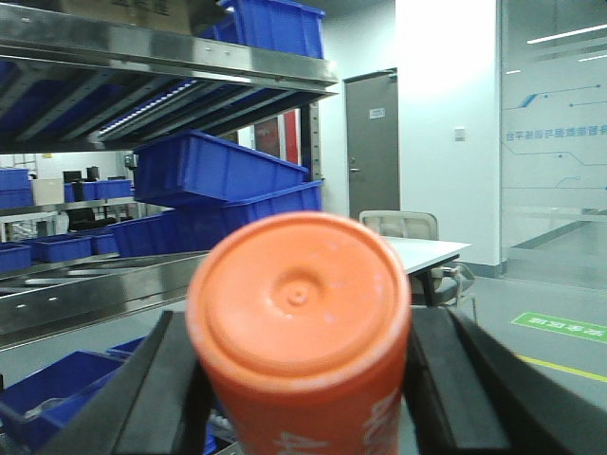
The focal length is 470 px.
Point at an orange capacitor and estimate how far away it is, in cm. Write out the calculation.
Location: (299, 321)
Edges: (188, 333), (409, 333)
Apparent span = 409 - 188 = 221 px
True span ≈ 4.1 cm
Depth = focal length · true span / apparent span = 470 · 4.1 / 221 = 8.7 cm
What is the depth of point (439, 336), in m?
0.096
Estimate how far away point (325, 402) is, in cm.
8.0
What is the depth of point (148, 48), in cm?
103.5
